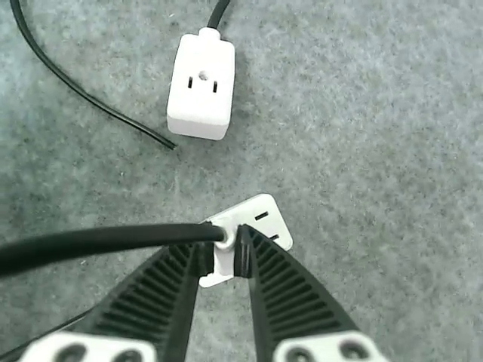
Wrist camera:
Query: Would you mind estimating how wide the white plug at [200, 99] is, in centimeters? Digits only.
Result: 3.0
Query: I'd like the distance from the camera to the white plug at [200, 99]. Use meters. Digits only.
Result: 0.167
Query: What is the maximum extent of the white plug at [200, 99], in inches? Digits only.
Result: 2.3
